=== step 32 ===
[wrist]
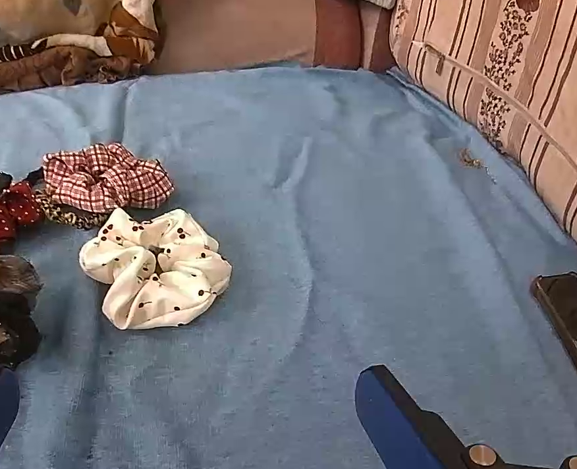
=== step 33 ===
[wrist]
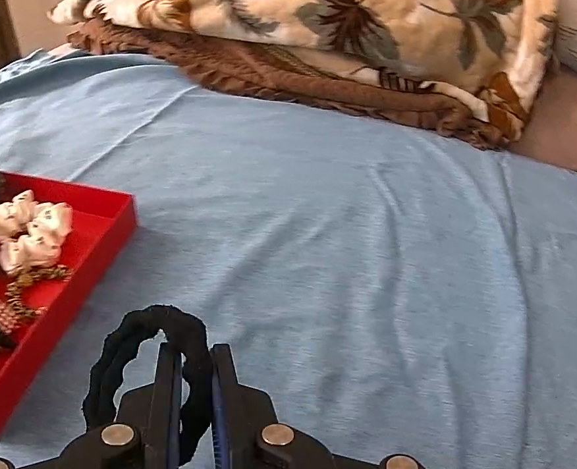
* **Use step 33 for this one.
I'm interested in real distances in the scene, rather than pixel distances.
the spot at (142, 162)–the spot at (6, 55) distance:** 100.0cm.
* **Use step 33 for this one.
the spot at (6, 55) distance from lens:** 95.9cm.
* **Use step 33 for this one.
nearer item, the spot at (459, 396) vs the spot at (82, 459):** The spot at (82, 459).
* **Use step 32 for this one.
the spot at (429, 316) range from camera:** 26.7cm.
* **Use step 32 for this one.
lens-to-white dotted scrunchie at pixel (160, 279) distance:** 22.2cm.
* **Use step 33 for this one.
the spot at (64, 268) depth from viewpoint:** 29.3cm.
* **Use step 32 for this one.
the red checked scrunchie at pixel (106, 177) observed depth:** 26.0cm.
